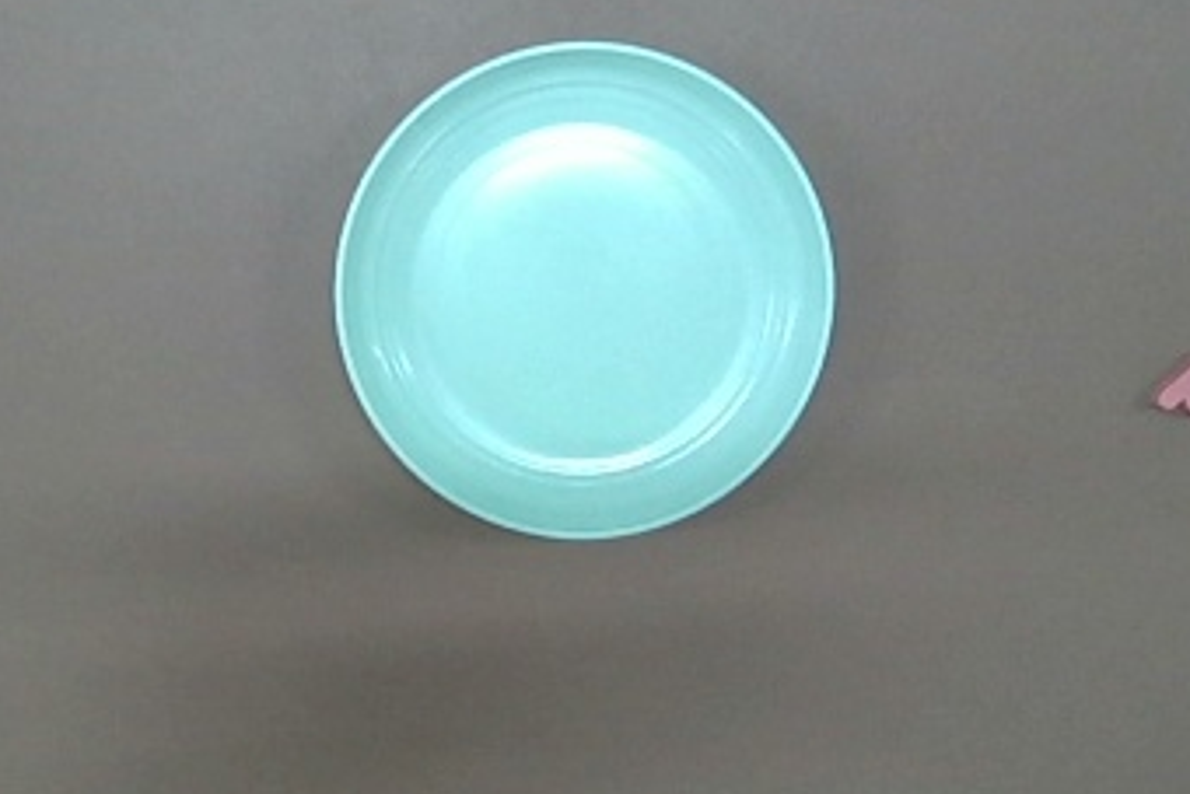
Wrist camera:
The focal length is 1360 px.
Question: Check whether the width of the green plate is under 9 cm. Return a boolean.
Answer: False

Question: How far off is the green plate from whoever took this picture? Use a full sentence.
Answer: In this image, the depth of the green plate is roughly 55.5 cm.

